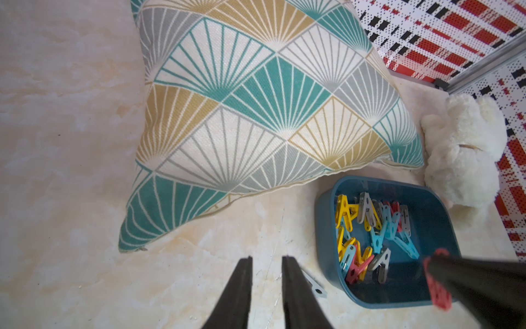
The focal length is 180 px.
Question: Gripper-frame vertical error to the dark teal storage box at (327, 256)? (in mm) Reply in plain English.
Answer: In gripper coordinates, the vertical correction needed to align with the dark teal storage box at (327, 256) is 140 mm down.

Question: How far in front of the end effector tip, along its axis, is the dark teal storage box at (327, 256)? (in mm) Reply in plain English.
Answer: The forward offset of the dark teal storage box at (327, 256) from the gripper's fingertips along the gripper's axis is 114 mm.

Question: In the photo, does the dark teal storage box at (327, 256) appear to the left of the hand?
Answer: no

